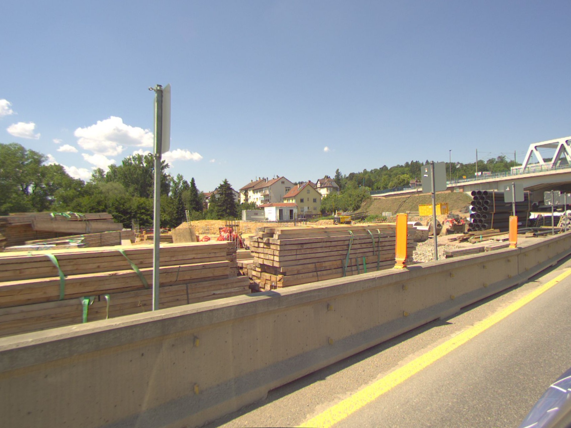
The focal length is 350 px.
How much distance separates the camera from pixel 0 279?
463 cm

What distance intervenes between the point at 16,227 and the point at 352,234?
1013 cm

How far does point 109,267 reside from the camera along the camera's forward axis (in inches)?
213

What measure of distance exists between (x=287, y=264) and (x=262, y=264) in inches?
30.1

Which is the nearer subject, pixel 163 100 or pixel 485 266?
pixel 163 100

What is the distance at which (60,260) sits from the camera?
5005 millimetres

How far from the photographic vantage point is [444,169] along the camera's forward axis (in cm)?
639

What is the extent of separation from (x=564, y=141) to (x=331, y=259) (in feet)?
311

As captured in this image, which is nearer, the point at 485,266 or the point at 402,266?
the point at 485,266

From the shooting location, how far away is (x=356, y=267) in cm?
912

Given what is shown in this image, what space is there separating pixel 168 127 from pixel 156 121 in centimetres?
37

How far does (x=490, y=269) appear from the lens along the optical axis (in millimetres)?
6919

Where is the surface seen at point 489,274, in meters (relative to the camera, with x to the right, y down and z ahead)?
(3.85, 1.09, 6.79)

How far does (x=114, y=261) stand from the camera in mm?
5459

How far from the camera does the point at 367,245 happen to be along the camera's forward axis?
9451 millimetres

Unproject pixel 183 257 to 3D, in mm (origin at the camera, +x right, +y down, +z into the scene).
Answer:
(-1755, 715, 6058)

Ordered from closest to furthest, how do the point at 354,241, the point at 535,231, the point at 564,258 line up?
the point at 354,241 < the point at 564,258 < the point at 535,231

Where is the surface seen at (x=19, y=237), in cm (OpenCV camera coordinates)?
(-823, 68, 1079)

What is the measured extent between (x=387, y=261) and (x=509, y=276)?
303 centimetres

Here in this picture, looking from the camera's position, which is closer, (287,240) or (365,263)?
(287,240)

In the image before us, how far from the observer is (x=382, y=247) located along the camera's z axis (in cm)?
977

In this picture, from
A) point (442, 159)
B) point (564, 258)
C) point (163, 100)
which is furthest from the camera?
point (564, 258)

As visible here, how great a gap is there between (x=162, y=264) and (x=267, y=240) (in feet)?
8.97
